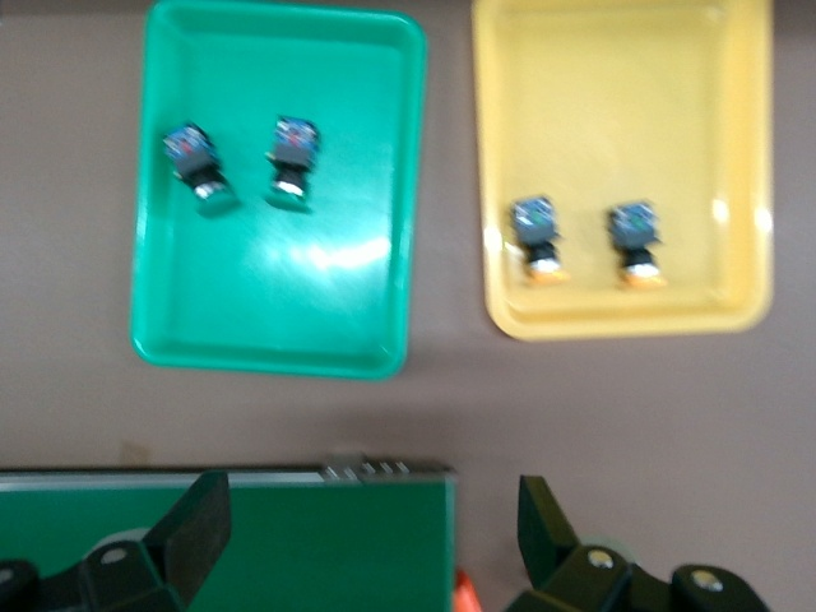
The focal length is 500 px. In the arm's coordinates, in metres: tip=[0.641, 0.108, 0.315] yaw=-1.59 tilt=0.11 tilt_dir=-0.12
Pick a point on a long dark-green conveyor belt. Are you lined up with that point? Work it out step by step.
Long dark-green conveyor belt: at (254, 542)
Where the gripper would land: (393, 371)
Offset right in the image ≈ -0.119 m
Offset up in the image ≈ -0.137 m
Image right, in the arm's axes = (cos(yaw), sin(yaw)) = (cos(-1.59), sin(-1.59)) = (-0.019, -1.000)
Image up, in the arm's axes = (-sin(yaw), cos(yaw)) = (1.000, -0.019)
Move = offset right × image right + offset up × image up = -0.119 × (-0.019, -1.000) + (-0.137) × (1.000, -0.019) = (-0.135, 0.122) m
New position = tip + move = (0.641, 0.108) + (-0.135, 0.122) = (0.506, 0.230) m
Distance to move = √((-0.135)² + 0.122²) = 0.182 m
Lined up (within 0.02 m)? 0.182 ≥ 0.02, so no
